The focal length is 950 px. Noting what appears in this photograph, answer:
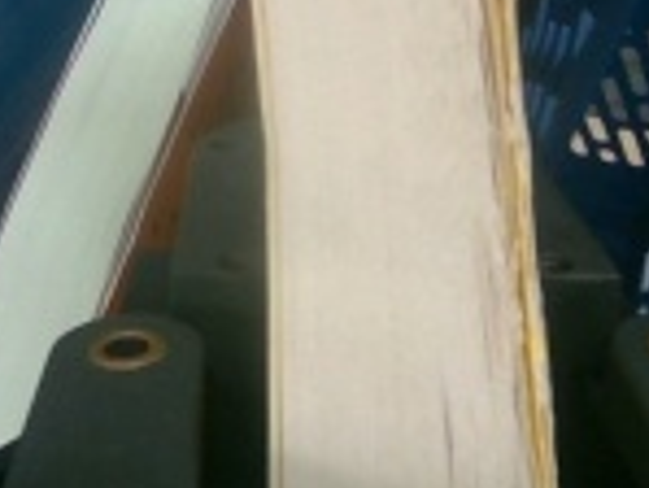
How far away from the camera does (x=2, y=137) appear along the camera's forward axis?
0.248 m

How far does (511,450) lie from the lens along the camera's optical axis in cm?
7.2

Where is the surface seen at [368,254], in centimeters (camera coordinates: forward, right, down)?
(7.5, 0.3, 0.1)

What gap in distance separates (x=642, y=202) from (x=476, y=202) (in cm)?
32.5

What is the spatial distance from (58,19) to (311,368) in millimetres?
201

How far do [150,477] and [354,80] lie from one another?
0.035 m

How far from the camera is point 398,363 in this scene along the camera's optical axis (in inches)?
2.86

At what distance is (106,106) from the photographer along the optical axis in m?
0.140

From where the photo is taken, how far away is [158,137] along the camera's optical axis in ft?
0.457

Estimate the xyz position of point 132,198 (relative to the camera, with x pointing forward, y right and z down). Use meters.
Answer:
(0.136, -0.028, -0.007)

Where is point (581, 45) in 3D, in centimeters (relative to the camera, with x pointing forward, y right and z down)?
(17.4, 4.7, -3.7)

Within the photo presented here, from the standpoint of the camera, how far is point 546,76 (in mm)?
203

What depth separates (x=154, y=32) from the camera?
0.145m

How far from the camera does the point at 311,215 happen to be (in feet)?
0.246

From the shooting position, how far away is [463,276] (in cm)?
7.5
